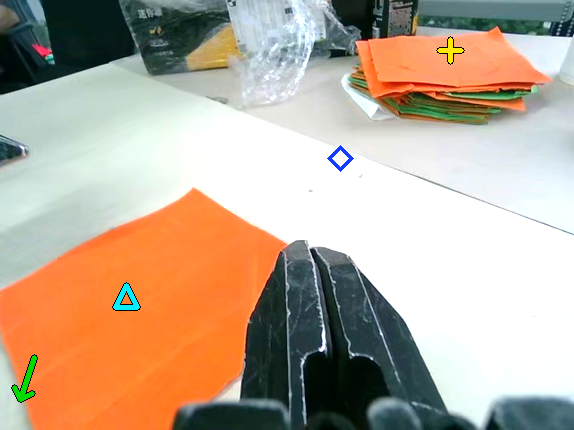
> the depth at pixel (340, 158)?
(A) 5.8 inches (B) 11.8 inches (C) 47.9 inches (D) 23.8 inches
B
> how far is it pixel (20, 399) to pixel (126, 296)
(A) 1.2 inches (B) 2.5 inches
B
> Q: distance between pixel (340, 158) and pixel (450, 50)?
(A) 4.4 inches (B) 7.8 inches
B
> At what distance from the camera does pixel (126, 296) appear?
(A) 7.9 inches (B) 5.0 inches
A
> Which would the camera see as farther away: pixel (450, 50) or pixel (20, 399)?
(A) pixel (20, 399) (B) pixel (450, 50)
B
